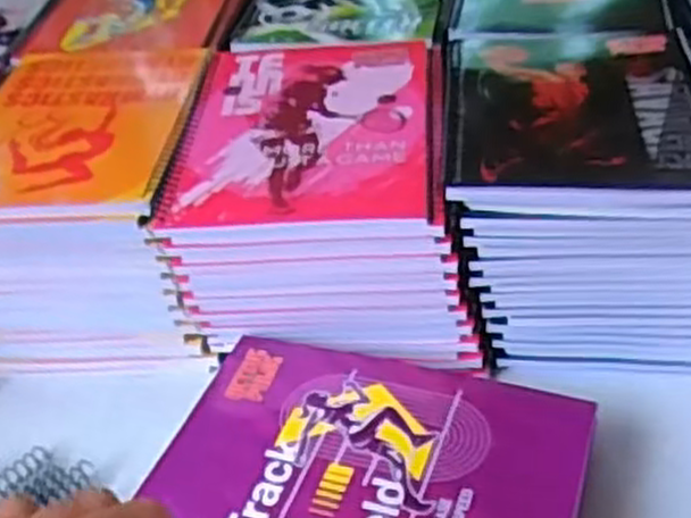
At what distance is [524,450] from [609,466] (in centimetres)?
6.6

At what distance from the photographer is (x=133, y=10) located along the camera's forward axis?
0.73 m

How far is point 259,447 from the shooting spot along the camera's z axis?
450mm

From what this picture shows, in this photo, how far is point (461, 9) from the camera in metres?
0.67

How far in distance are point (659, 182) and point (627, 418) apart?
128 millimetres

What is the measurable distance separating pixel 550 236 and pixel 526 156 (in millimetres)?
46

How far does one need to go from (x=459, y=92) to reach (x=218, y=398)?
0.23 m

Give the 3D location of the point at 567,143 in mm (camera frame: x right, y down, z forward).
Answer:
(121, -63, 500)

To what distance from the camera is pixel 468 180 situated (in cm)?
47.6

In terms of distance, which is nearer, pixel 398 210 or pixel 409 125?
pixel 398 210

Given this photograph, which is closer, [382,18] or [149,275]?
[149,275]

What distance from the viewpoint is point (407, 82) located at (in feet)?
1.88

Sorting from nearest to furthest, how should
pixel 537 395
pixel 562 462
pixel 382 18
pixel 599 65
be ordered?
pixel 562 462
pixel 537 395
pixel 599 65
pixel 382 18

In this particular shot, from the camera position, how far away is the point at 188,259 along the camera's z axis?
0.49m

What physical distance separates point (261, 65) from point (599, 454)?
327 millimetres

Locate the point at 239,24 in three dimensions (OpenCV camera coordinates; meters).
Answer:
(-0.081, -0.178, 0.685)

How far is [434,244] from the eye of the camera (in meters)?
0.48

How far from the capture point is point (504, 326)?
0.51 meters

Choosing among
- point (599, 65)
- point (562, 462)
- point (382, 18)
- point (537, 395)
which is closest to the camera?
point (562, 462)

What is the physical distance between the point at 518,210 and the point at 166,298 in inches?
8.19

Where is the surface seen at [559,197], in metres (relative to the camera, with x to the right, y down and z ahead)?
(0.111, -0.032, 0.475)

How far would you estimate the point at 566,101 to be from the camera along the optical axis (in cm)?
54.0
